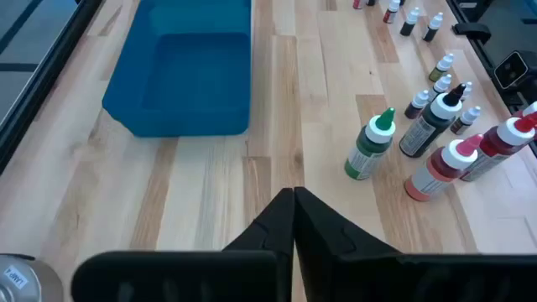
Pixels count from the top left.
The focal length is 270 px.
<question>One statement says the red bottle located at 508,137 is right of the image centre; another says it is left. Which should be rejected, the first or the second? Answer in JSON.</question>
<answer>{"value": "the second"}</answer>
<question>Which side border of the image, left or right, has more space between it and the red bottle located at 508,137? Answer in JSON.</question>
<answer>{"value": "left"}</answer>
